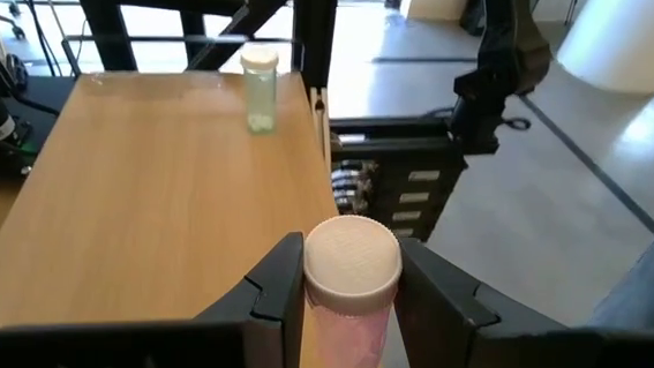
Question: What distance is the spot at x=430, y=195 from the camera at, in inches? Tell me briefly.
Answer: That's 22.3 inches.

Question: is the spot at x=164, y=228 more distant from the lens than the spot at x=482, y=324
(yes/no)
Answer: Yes

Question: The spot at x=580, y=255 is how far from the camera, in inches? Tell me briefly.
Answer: The spot at x=580, y=255 sits about 60.9 inches away.

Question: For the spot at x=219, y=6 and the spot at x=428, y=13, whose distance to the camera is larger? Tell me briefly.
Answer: The spot at x=428, y=13 is the more distant one.

